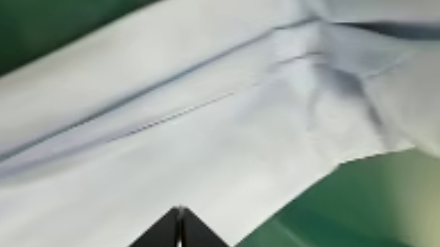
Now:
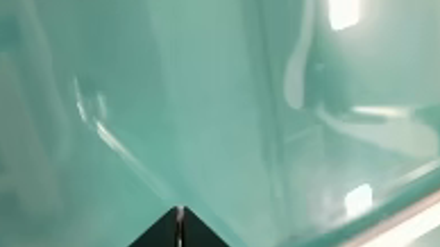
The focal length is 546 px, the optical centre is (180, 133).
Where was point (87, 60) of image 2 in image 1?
out of view
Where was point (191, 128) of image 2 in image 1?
out of view
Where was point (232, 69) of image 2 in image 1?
out of view
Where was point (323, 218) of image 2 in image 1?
out of view
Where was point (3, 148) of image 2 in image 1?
out of view
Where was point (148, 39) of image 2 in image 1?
out of view
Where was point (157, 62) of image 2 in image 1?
out of view
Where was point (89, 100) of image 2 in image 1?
out of view
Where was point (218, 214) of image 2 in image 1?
out of view
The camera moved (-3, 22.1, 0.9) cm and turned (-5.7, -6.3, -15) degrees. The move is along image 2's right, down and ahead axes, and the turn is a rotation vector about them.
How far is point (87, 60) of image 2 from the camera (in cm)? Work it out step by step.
Match in image 1: out of view, so can't triangulate
Depth ≈ 34.1 cm
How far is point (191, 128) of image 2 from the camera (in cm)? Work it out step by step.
Match in image 1: out of view, so can't triangulate
Depth ≈ 38.9 cm
